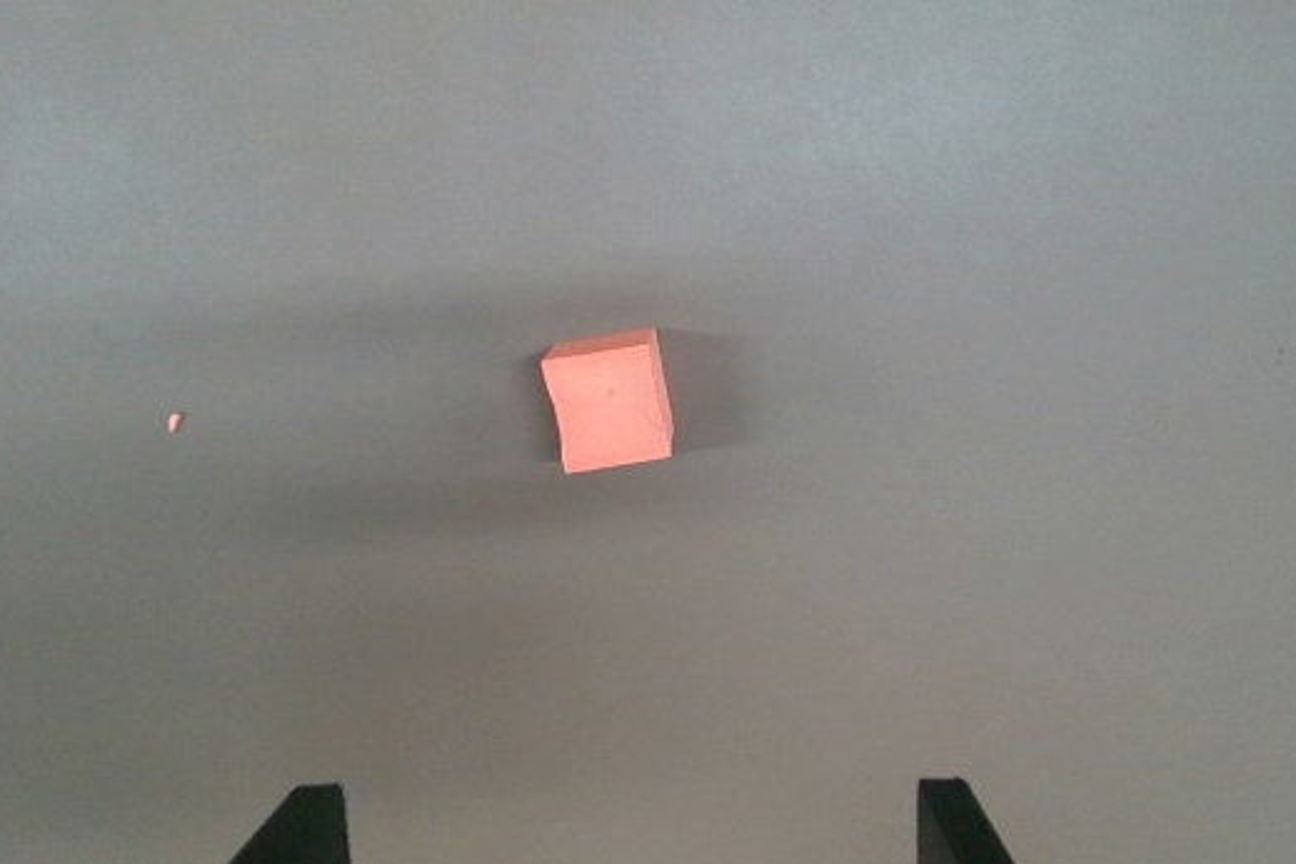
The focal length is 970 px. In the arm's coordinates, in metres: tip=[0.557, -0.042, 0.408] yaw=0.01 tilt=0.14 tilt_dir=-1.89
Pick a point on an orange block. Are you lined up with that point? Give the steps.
Orange block: at (605, 378)
Where the gripper would land: (703, 372)
Offset right in the image ≈ -0.049 m
Offset up in the image ≈ 0.007 m
Image right, in the arm's axes = (cos(yaw), sin(yaw)) = (cos(0.01), sin(0.01)) = (1.000, 0.010)
Image up, in the arm's axes = (-sin(yaw), cos(yaw)) = (-0.010, 1.000)
Move = offset right × image right + offset up × image up = -0.049 × (1.000, 0.010) + 0.007 × (-0.010, 1.000) = (-0.049, 0.007) m
Target = tip + move = (0.557, -0.042) + (-0.049, 0.007) = (0.508, -0.035) m
Distance to move = √((-0.049)² + 0.007²) = 0.049 m
Lined up (within 0.02 m)? 0.049 ≥ 0.02, so no
